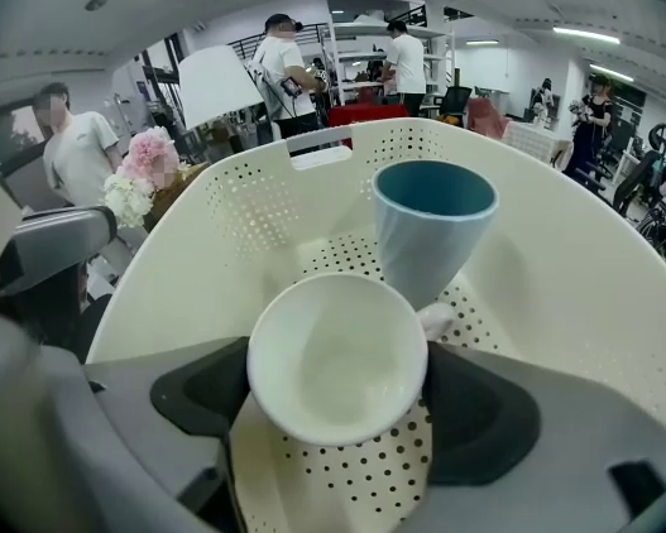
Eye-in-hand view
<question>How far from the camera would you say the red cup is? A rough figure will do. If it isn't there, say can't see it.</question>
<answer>can't see it</answer>
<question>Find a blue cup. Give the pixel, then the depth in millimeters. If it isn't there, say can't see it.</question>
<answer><435, 225>, 85mm</answer>
